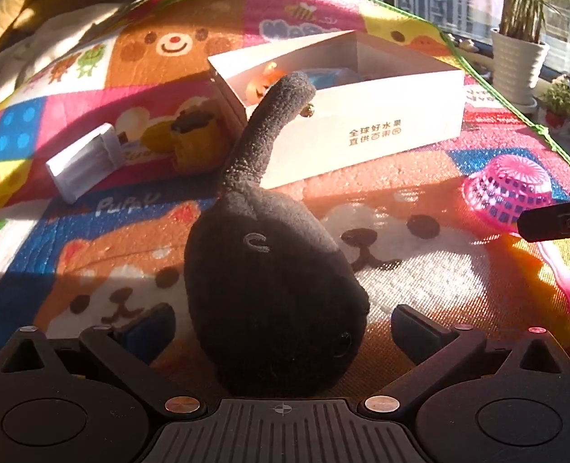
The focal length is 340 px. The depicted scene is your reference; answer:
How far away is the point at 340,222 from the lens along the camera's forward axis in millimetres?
219

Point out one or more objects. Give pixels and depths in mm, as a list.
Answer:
- small grey-white packet [84, 161]: 280 mm
- black plush toy [272, 297]: 102 mm

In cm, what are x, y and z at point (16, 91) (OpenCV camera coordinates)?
(-44.4, -22.9, 39.4)

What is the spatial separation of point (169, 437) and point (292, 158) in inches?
8.35

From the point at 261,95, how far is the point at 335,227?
20.0 cm

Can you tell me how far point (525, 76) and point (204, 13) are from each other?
64.24 inches

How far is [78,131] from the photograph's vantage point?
14.86 inches

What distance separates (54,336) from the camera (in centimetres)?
17.0

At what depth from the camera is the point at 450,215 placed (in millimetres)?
212

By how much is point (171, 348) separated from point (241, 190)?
0.094 metres

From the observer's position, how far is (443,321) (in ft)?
0.514

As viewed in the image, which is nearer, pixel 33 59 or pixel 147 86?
pixel 147 86

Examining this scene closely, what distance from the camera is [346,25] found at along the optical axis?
0.460 m

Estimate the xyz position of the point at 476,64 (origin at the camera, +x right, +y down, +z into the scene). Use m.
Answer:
(1.200, -1.034, 1.674)

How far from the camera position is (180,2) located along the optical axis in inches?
17.52

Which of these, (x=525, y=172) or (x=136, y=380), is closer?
(x=136, y=380)

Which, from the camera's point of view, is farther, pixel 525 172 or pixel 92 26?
pixel 92 26

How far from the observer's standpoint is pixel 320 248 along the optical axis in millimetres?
114
